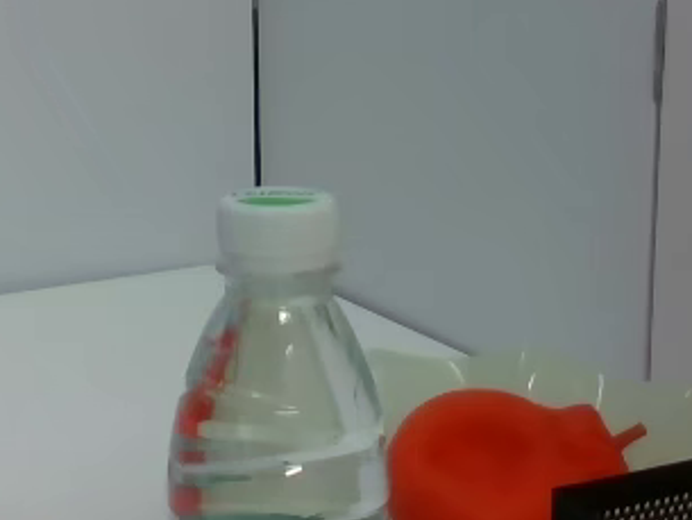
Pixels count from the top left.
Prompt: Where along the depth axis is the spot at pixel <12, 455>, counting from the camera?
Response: Its depth is about 65.5 cm.

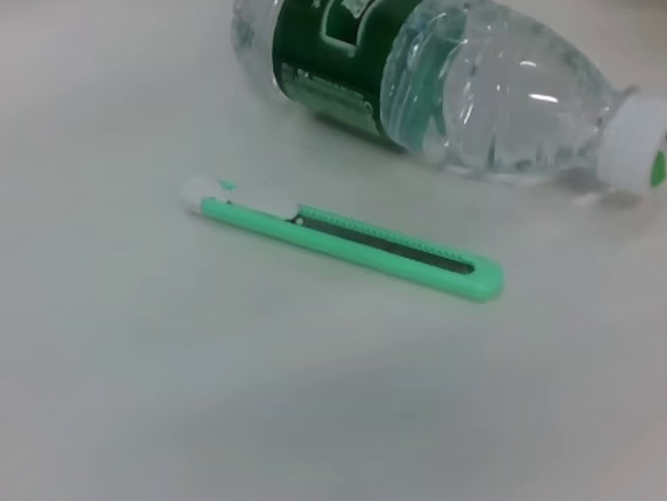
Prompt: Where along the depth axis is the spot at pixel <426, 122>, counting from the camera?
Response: Its depth is about 33.7 cm.

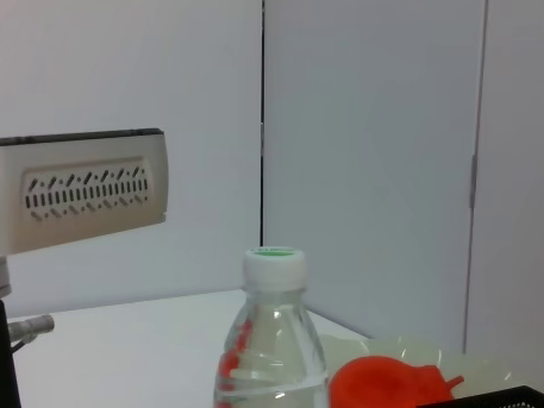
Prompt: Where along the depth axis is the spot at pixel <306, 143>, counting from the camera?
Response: Its depth is about 88.2 cm.

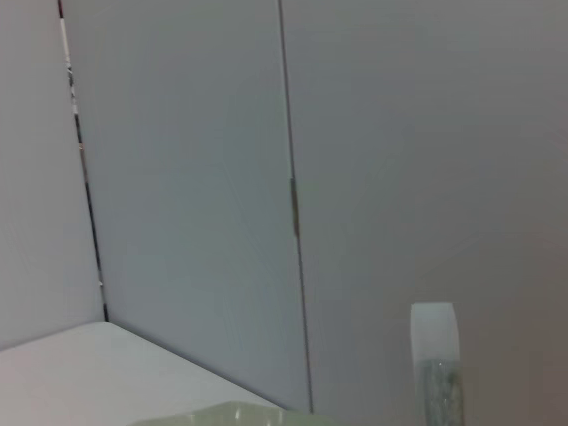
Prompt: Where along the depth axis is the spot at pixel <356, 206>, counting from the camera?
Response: Its depth is about 42.7 cm.

